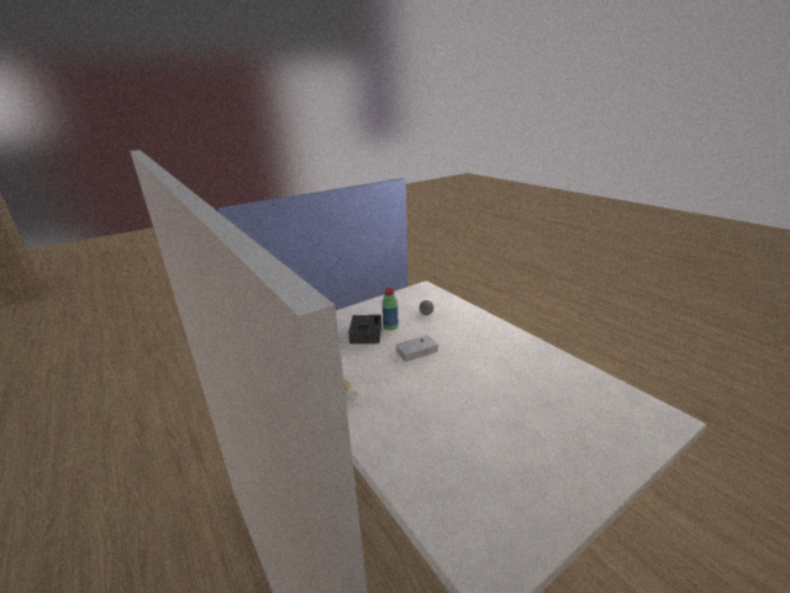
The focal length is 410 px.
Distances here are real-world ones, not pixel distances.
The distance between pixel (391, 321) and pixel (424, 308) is 12.7 centimeters.
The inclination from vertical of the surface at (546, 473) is 90°.
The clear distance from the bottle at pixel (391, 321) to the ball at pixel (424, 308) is 8.7 centimeters.
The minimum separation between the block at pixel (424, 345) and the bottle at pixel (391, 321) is 11.1 centimeters.
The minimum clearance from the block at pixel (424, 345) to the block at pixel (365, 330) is 6.4 centimeters.
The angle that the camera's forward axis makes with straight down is 64°.
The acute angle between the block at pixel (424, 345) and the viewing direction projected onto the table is 65°.
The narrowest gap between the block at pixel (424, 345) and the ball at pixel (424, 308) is 14.1 centimeters.
